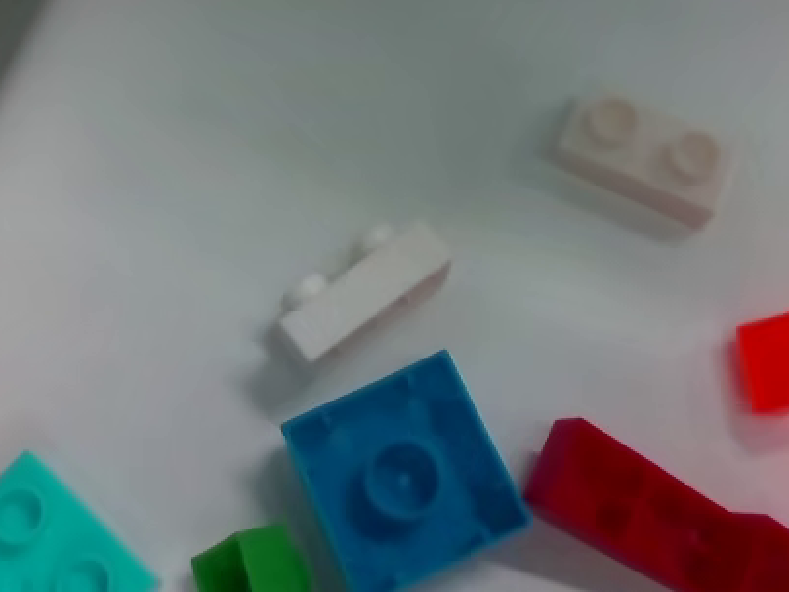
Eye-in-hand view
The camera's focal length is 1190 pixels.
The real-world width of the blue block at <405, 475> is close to 3.1 cm.
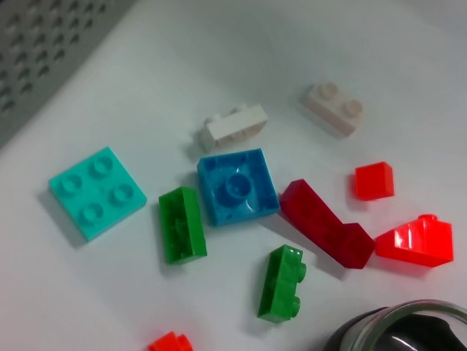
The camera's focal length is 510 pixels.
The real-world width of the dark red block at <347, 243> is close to 1.7 cm.
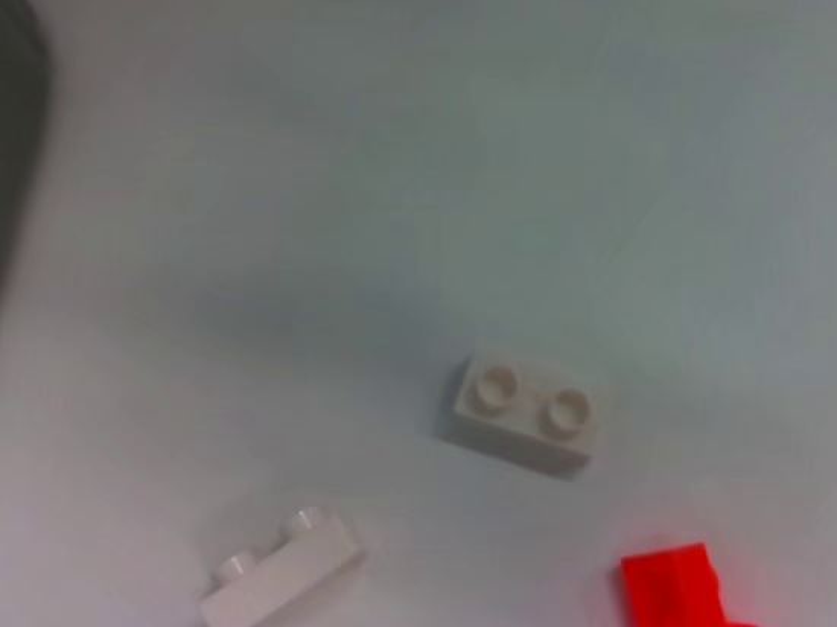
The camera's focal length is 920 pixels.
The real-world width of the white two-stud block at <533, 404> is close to 1.7 cm.
